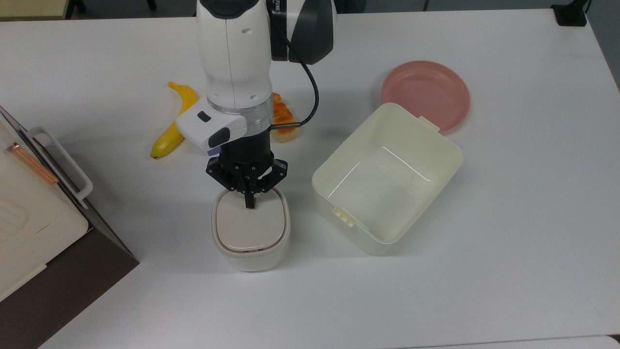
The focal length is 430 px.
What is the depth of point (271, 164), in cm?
65.7
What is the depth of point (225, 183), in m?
0.689
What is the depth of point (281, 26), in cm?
55.8
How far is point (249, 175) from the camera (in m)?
0.667
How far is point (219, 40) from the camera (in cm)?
48.3
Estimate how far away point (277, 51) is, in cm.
58.3
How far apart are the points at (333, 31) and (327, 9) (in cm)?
2.9
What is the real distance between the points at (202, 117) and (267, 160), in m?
0.130
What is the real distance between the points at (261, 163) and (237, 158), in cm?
5.0
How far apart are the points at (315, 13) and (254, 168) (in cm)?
23.9
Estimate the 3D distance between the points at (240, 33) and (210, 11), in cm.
3.9
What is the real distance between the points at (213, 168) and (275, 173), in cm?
9.5
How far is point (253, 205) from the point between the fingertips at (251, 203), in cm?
1.5
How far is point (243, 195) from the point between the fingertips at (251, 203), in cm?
3.1
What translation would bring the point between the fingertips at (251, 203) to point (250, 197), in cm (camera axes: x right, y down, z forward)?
0.3, -1.3, -2.9
